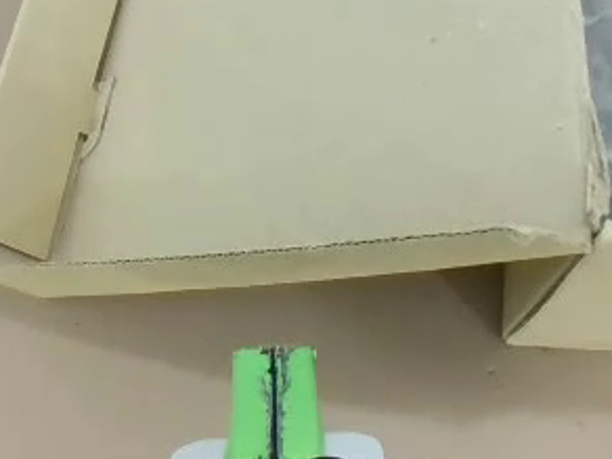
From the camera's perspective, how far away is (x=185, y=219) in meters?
0.250

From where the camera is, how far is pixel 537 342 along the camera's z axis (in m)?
0.262

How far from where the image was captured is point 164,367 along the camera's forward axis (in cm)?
27.9

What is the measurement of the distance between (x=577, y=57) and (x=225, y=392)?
171 mm

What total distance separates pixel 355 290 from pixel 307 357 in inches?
6.02

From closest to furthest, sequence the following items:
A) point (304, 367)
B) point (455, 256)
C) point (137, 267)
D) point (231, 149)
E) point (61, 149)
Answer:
point (304, 367) → point (455, 256) → point (137, 267) → point (231, 149) → point (61, 149)

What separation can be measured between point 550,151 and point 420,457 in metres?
0.133

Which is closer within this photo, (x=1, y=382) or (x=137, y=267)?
(x=137, y=267)

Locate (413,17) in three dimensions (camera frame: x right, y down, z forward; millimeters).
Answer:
(32, -61, 214)

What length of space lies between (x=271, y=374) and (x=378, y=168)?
8.9cm

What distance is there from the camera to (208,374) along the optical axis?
278 mm

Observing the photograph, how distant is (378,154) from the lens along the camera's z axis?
20.6 cm

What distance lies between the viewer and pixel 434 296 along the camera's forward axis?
0.923ft

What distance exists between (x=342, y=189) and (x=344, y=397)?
9.5 cm

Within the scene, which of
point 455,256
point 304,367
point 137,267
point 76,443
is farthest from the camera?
point 76,443

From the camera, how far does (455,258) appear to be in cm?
17.5

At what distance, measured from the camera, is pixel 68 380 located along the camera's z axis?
0.280 meters

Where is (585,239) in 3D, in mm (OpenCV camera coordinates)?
(62, 3, 162)

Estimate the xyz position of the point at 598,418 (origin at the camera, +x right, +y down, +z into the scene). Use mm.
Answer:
(108, 70, 261)

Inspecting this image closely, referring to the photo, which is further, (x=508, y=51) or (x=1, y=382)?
(x=1, y=382)

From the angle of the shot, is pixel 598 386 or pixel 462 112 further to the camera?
pixel 598 386

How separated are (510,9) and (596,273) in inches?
2.85

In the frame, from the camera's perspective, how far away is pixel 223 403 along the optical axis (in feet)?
0.896
